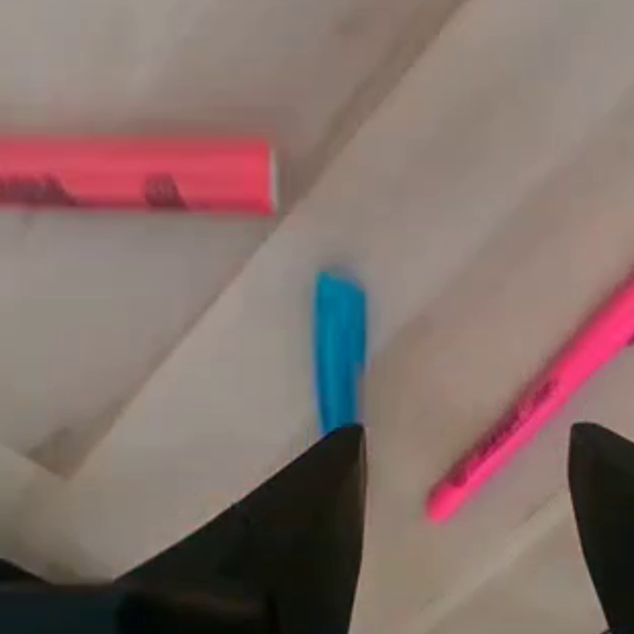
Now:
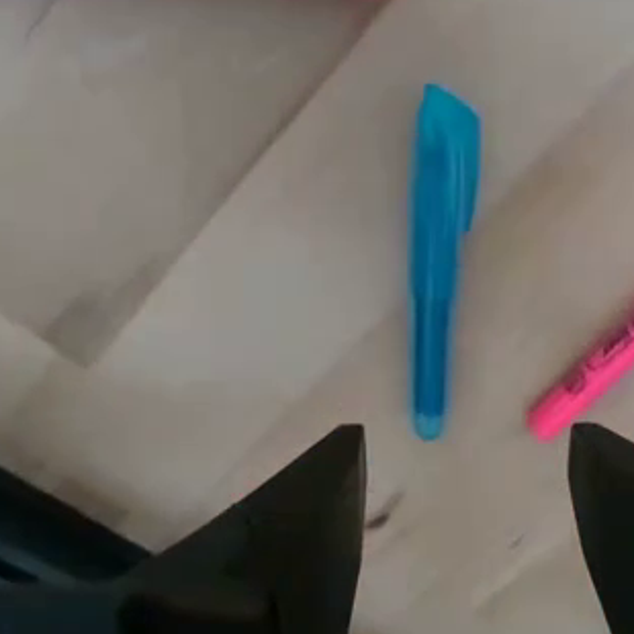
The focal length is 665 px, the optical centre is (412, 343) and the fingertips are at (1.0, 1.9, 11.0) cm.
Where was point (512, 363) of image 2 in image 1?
[406, 467]
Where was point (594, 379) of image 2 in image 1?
[473, 475]
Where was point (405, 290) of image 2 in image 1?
[316, 411]
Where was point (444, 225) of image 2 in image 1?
[343, 361]
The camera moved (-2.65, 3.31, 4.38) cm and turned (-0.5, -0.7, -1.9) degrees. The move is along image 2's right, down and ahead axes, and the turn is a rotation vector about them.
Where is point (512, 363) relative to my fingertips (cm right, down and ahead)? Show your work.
In image 1: (406, 467)
Lens distortion: small
Without the rotation = (406, 467) rotated by (0.5, 0.7, 1.9) degrees = (410, 461)
Disparity in x = 410 - 512 = -102 px
Pixels from centre = 410 - 412 = -2 px
Depth = (focal length · move right - pixels from centre · move ahead) / disparity = (665 · (-2.65) - (-2) · 4.38) / (-102) = (-1762.25 - (-8.76)) / (-102) = -1753.49 / (-102) = 17.2 cm
Right of the camera = (x - centre x) · depth / focal length = (512 - 412) · 17.2 / 665 = 2.6 cm
Down from the camera = (y - centre y) · depth / focal length = (363 - 343) · 17.2 / 665 = 0.5 cm
From the fingertips = (right, down, depth) - fingertips = (2.6, 0.5, 17.2) - (1.0, 1.9, 11.0) = (1.6, -1.4, 6.2) cm
Between the fingers? no
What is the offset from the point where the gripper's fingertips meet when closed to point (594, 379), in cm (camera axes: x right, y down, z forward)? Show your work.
In image 1: (473, 475)
Lens distortion: small
Without the rotation = (473, 475) rotated by (0.5, 0.7, 1.9) degrees = (477, 471)
Disparity in x = 477 - 594 = -117 px
Pixels from centre = 477 - 412 = 65 px
Depth = (focal length · move right - pixels from centre · move ahead) / disparity = (665 · (-2.65) - 65 · 4.38) / (-117) = (-1762.25 - 284.7) / (-117) = -2046.95 / (-117) = 17.5 cm
Right of the camera = (x - centre x) · depth / focal length = (594 - 412) · 17.5 / 665 = 4.8 cm
Down from the camera = (y - centre y) · depth / focal length = (379 - 343) · 17.5 / 665 = 0.9 cm
From the fingertips = (right, down, depth) - fingertips = (4.8, 0.9, 17.5) - (1.0, 1.9, 11.0) = (3.8, -1.0, 6.5) cm
Between the fingers? no
